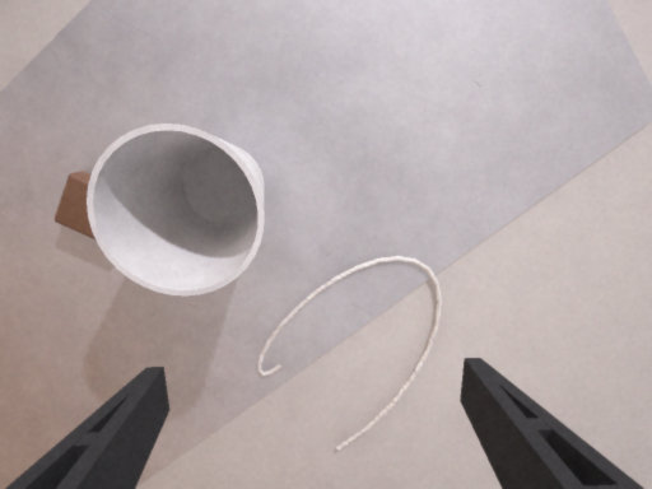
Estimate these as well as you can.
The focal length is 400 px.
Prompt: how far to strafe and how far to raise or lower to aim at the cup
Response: 92 millimetres to the left / 13 millimetres up.

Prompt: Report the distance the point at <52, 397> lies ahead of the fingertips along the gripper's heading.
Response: 203 millimetres.

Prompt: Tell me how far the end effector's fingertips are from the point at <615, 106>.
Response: 298 millimetres.

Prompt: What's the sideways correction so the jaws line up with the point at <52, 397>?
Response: 220 millimetres to the left.

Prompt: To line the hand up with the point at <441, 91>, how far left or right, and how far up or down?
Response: 88 millimetres to the right / 90 millimetres up.

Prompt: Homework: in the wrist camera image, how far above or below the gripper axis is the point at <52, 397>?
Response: 152 millimetres down.

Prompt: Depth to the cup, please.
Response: 273 millimetres.

